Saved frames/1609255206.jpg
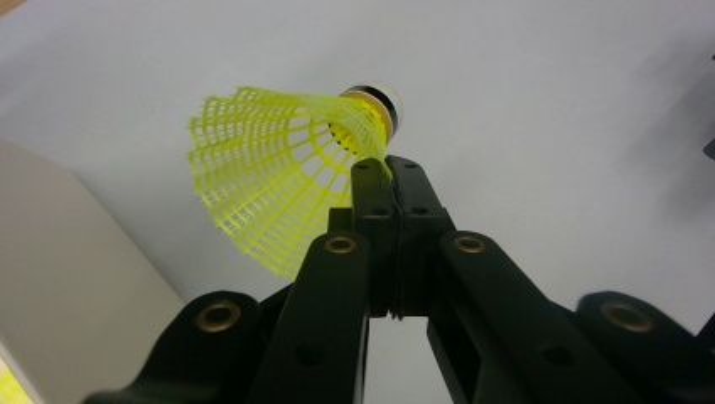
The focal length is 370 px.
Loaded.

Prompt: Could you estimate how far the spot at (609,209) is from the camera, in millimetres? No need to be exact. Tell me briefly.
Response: About 270 mm.

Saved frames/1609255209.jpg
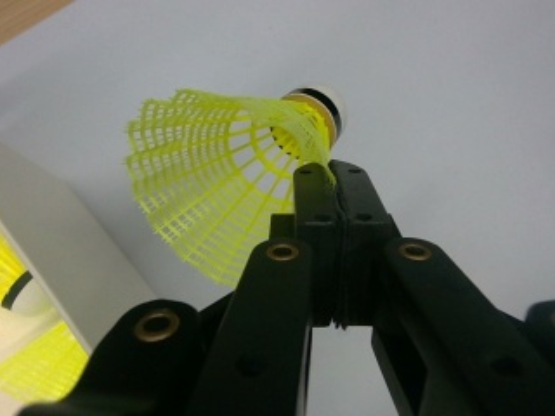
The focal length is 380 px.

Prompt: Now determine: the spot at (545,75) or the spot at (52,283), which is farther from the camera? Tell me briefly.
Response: The spot at (545,75) is the farther one.

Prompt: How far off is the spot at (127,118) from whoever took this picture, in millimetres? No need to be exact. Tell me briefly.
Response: 298 mm from the camera.

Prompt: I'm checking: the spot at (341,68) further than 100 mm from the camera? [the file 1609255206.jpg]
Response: yes

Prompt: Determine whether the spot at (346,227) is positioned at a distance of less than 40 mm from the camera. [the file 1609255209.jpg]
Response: no

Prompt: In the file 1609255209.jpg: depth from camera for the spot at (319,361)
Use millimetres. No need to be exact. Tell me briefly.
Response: I'd estimate 258 mm.

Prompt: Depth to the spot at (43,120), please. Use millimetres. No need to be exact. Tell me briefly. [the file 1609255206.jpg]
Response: Maybe 248 mm.

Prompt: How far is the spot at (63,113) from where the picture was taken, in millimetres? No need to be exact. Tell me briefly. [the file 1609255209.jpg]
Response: About 298 mm.

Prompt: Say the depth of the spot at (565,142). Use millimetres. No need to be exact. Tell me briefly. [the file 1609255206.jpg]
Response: Around 277 mm.

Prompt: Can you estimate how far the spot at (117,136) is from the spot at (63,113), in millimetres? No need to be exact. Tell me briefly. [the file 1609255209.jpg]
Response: About 46 mm apart.

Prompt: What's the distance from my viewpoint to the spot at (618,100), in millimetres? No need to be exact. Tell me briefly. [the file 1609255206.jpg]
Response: It's roughly 288 mm from the lens.

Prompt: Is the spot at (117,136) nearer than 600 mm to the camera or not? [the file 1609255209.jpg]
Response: yes

